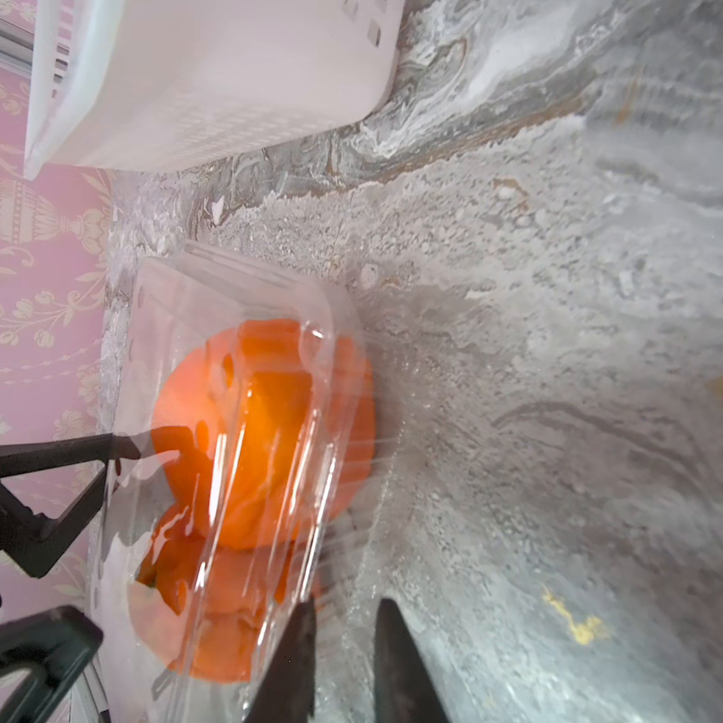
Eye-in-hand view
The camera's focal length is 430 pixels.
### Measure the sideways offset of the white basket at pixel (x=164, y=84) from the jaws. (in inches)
left 2.1 in

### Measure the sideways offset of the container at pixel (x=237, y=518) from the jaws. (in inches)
left 1.3 in

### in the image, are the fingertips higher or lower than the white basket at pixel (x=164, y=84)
lower

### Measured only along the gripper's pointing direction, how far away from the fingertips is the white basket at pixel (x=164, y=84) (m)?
around 0.087 m

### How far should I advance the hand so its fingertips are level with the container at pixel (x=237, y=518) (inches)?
around 1.5 in

